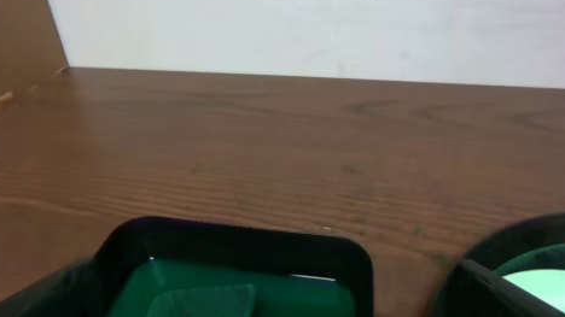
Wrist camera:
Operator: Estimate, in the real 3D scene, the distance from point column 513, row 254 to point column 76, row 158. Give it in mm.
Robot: 441 millimeters
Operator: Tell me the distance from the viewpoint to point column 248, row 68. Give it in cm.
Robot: 60.9 centimeters
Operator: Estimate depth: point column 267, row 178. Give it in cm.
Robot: 40.1 centimeters
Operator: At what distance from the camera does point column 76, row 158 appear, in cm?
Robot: 44.6 centimeters
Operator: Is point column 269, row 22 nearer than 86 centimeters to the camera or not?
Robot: Yes
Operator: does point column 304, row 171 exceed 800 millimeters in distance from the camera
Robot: No
